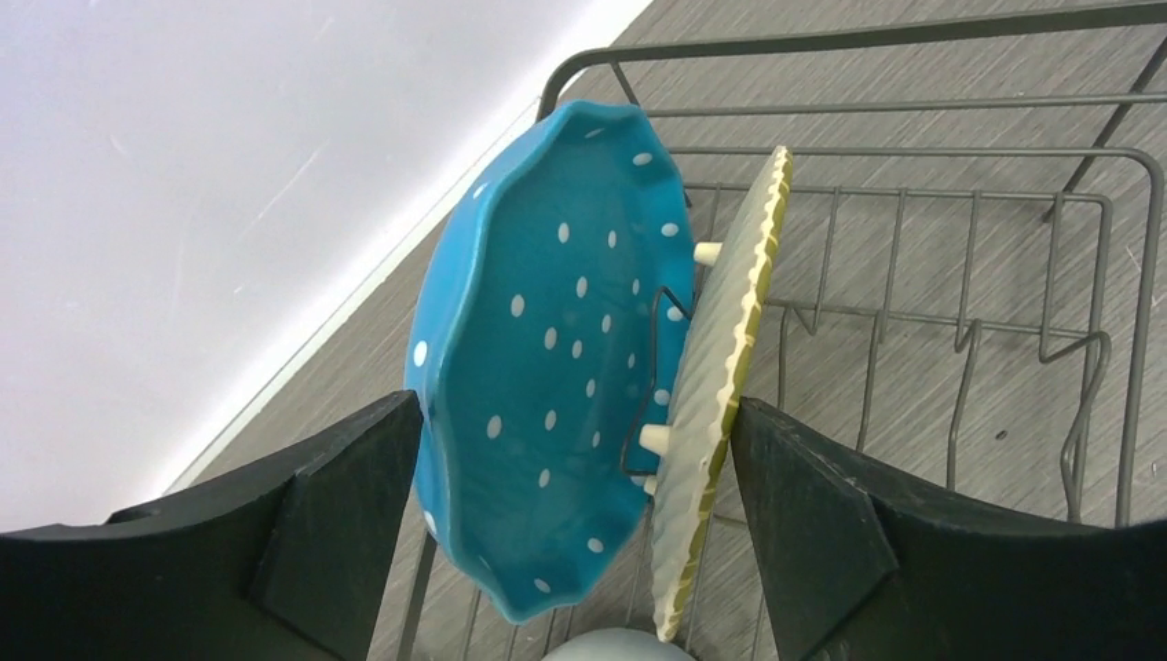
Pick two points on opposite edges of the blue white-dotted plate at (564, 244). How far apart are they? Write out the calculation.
Physical size ≈ 16.4 cm
Opposite edges: (487, 593), (599, 104)
Apparent size = √((599 − 487)² + (593 − 104)²) = 502 px
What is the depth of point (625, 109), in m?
0.218
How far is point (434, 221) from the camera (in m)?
0.445
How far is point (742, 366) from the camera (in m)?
0.141
